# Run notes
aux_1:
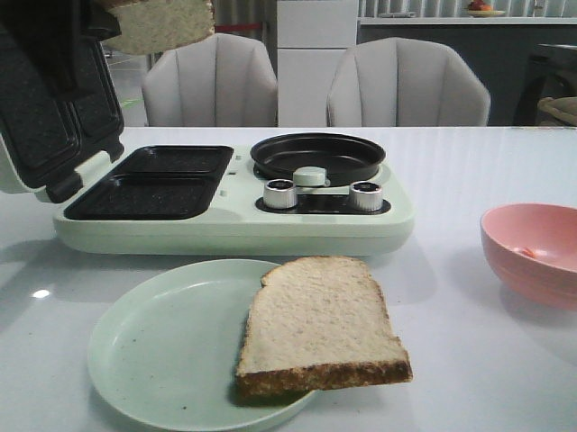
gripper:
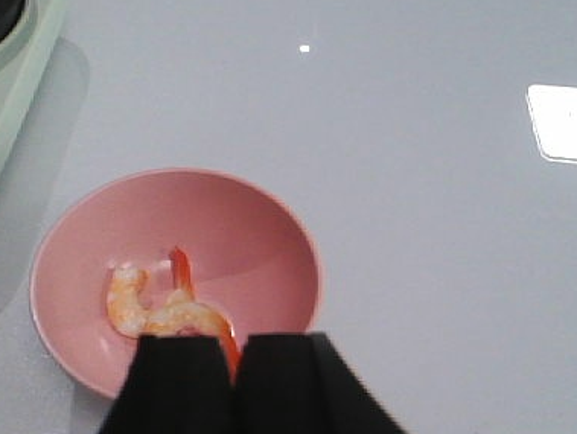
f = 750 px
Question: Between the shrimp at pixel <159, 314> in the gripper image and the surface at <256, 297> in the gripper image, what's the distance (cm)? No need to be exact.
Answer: 5

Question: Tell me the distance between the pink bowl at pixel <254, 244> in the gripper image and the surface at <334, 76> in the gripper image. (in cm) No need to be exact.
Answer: 20

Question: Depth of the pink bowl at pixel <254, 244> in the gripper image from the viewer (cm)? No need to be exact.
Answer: 39

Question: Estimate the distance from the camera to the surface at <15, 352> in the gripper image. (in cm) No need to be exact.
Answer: 38

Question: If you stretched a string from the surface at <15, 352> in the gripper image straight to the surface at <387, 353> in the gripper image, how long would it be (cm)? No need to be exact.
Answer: 19

